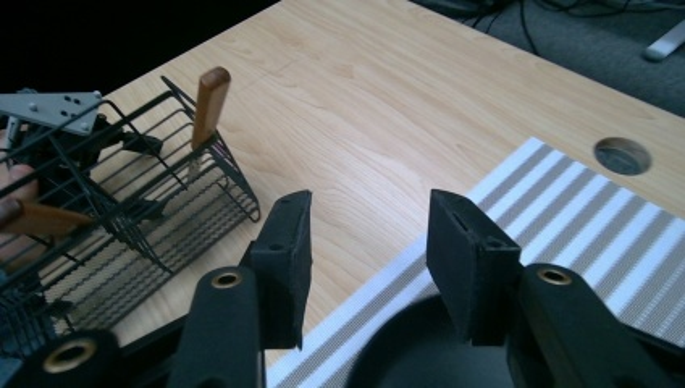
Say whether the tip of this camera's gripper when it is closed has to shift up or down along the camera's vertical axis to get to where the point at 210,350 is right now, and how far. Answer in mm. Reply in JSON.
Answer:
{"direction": "down", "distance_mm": 16}

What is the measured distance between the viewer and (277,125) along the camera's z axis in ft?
1.42

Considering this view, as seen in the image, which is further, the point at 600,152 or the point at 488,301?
the point at 600,152

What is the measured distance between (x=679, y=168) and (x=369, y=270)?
310mm

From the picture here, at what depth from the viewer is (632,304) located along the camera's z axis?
27.0cm

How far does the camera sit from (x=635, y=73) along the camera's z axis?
126.0cm

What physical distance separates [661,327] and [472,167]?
0.630 feet

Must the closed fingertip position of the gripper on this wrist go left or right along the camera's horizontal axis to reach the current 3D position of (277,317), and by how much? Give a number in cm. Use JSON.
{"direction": "left", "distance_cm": 2.2}

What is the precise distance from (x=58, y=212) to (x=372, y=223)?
0.25 m

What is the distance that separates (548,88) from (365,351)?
364 mm

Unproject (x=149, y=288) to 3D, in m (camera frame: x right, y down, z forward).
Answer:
(-0.182, 0.090, 0.331)

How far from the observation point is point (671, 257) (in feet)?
0.94

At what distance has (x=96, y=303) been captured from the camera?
0.33 m

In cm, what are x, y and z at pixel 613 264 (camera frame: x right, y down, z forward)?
(22.5, 5.9, 28.9)

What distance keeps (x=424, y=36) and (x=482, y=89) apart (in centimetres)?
13.3

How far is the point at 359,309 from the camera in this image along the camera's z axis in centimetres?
29.5

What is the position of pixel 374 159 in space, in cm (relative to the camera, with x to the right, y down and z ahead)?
(3.5, -3.7, 38.3)

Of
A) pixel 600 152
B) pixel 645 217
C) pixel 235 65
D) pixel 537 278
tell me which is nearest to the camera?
pixel 537 278

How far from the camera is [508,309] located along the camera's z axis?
74 millimetres

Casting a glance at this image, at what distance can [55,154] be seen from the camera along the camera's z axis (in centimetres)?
31.1

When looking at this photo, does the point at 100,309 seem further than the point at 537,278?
Yes

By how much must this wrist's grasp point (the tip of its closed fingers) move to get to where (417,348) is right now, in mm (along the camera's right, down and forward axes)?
(49, 111, 154)

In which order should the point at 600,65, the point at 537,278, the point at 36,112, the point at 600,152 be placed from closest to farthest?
1. the point at 537,278
2. the point at 36,112
3. the point at 600,152
4. the point at 600,65

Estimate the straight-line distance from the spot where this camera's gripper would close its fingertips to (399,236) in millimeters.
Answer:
223

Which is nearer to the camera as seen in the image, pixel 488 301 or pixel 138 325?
pixel 488 301

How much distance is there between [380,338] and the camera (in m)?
0.26

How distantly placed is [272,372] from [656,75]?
5.335ft
